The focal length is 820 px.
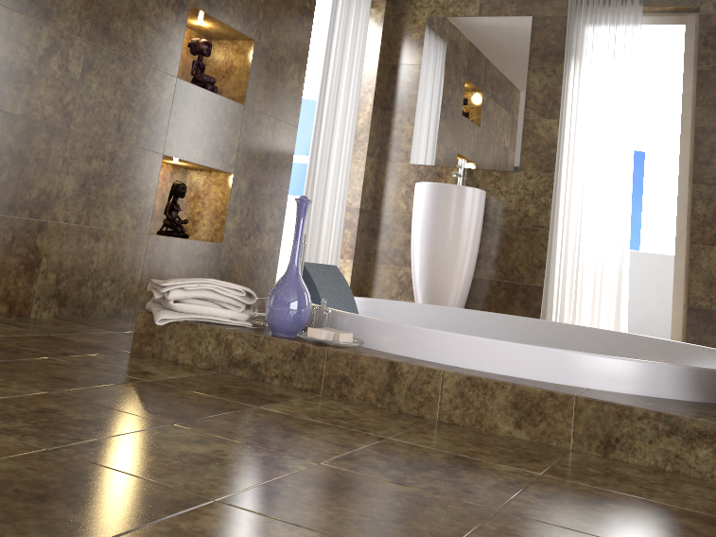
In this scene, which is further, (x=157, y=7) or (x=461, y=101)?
(x=461, y=101)

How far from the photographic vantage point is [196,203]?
4.26 meters

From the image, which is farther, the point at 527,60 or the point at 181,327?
the point at 527,60

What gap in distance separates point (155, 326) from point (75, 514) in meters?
1.47

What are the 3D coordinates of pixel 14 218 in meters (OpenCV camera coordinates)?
(-1.23, -0.18, 2.96)

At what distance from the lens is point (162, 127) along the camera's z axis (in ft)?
11.8

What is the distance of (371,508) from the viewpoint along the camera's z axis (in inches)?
54.1

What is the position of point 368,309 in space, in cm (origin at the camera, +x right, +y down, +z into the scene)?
(4, 17, 370)

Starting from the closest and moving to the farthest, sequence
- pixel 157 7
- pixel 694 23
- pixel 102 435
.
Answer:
1. pixel 102 435
2. pixel 157 7
3. pixel 694 23

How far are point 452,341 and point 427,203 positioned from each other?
2913 millimetres

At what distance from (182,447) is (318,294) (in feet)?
5.76

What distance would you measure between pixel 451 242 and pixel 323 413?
3167 millimetres

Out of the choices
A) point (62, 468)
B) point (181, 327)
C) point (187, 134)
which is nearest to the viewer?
point (62, 468)

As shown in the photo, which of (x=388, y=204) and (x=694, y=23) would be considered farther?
(x=388, y=204)

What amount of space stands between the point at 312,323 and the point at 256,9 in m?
2.21

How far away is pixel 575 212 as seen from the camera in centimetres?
519

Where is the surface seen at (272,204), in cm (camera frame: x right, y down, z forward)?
(-47, -35, 458)

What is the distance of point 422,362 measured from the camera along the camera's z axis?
2309 mm

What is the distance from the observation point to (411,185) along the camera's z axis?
5698 millimetres

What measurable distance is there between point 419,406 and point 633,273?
5.81 m

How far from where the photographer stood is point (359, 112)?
566cm

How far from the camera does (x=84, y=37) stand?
3.09 metres

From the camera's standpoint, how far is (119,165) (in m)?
3.40
